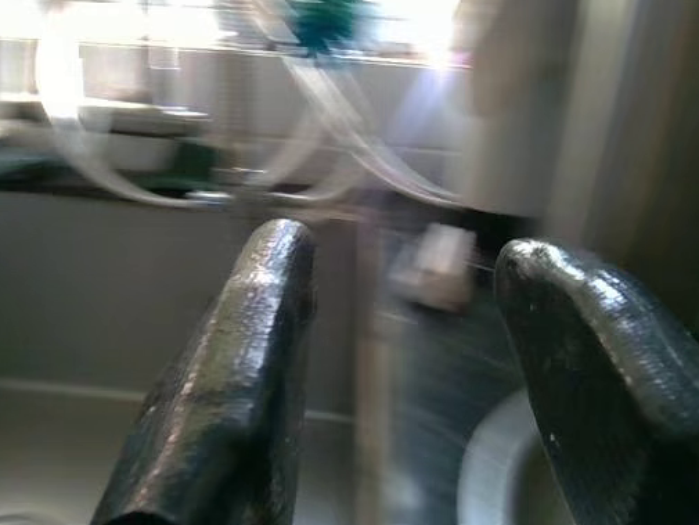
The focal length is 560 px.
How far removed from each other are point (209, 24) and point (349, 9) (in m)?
0.221

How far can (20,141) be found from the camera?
51.6cm

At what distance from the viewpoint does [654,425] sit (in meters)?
0.060

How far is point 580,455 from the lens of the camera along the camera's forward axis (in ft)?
0.240

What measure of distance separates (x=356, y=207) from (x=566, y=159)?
0.202m

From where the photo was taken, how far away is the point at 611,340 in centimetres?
6.7

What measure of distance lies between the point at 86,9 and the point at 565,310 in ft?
1.779

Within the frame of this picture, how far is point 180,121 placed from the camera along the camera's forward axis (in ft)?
1.637

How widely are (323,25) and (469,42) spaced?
100mm

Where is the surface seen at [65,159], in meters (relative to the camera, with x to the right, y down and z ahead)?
(-0.278, -0.100, 0.516)

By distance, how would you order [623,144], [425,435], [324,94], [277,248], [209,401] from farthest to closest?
[324,94] > [623,144] > [425,435] > [277,248] > [209,401]

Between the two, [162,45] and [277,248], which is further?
[162,45]

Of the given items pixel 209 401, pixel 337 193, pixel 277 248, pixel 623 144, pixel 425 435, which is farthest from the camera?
pixel 337 193

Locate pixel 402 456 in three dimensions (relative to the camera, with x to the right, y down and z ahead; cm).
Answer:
(2.0, 7.5, 22.0)

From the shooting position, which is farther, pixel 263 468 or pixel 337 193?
pixel 337 193

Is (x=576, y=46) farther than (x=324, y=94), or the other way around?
(x=324, y=94)

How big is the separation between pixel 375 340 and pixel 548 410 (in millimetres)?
222

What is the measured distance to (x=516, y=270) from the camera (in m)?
0.091

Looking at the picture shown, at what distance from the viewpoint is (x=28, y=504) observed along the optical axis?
1.547ft

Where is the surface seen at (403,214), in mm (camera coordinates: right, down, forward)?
(44, -42, 466)

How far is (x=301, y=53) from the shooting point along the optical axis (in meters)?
0.366

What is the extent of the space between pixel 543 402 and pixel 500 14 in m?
0.337

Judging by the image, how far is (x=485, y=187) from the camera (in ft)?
1.363
